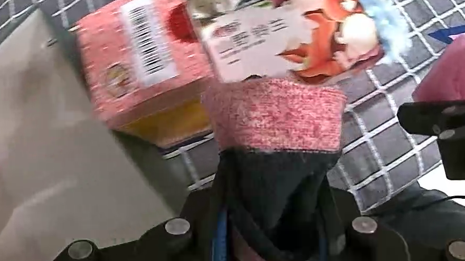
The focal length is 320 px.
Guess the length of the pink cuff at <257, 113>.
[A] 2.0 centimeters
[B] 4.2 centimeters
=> B
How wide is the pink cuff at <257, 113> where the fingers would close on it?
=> 2.0 centimeters.
